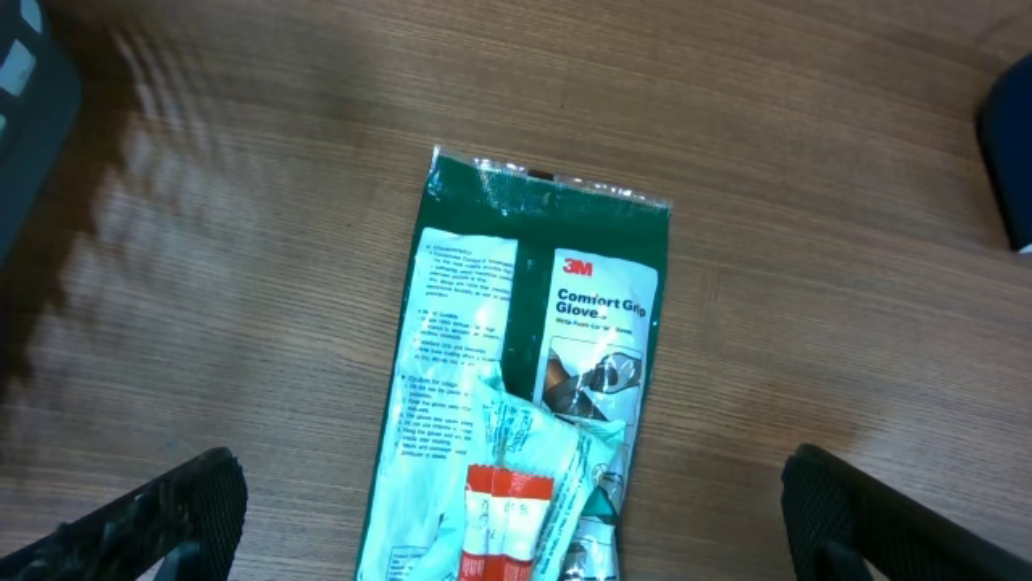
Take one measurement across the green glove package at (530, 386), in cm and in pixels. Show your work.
Physical span ~ 12.5 cm
Endpoints: (396, 364), (641, 405)
Span in pixels = sqrt((641 - 396)**2 + (405 - 364)**2) = 248 px
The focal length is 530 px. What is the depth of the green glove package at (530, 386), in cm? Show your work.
Depth = focal length * physical span / span in pixels = 530 * 12.5 / 248 = 26.7 cm
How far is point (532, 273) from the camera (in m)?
0.273
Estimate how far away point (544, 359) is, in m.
0.266
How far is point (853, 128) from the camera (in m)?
0.334
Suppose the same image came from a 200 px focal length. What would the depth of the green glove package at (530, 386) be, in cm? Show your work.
Depth = focal length * physical span / span in pixels = 200 * 12.5 / 248 = 10.1 cm
